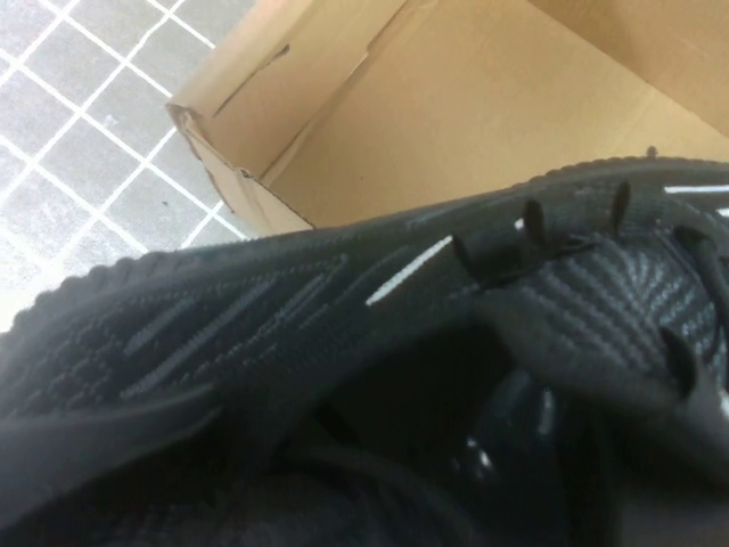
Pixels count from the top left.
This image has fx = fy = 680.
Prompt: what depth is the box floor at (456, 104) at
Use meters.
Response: 0.389 m

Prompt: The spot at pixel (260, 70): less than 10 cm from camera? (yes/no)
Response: no

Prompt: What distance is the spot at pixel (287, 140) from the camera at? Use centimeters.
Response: 37.4 cm

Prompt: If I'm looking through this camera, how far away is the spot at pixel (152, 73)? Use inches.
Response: 15.7 in

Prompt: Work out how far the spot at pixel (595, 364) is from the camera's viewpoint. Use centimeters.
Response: 8.2 cm

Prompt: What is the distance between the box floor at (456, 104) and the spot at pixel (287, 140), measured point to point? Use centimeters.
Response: 9.8 cm

